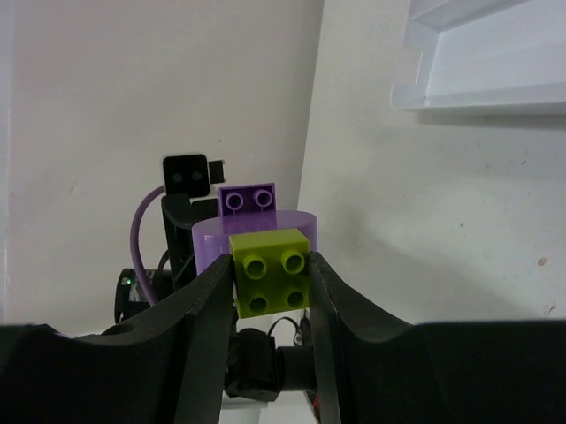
Input: quick check: the surface at x=512, y=184 or the surface at x=9, y=124 closer to cam?
Output: Closer: the surface at x=512, y=184
Input: Please tell me the depth of the surface at x=538, y=41 as seen from the camera.
Output: About 0.219 m.
Input: Distance from the surface at x=538, y=41 to the surface at x=183, y=324?
Output: Just about 0.268 m.
Input: how about the surface at x=323, y=220, is it farther than 0.4 m from the camera
Output: Yes.
